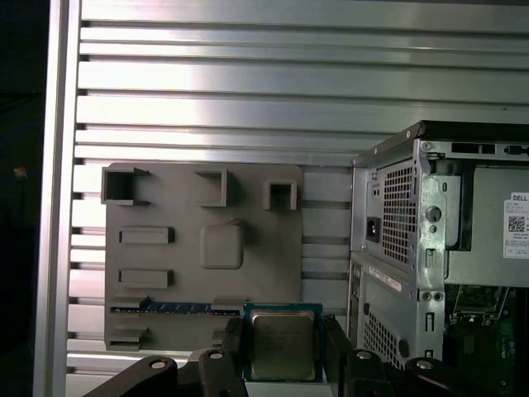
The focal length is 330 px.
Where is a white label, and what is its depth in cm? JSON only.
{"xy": [517, 207], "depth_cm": 20.8}
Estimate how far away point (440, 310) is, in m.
0.19
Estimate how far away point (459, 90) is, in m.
0.37
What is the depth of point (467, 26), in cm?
36.8
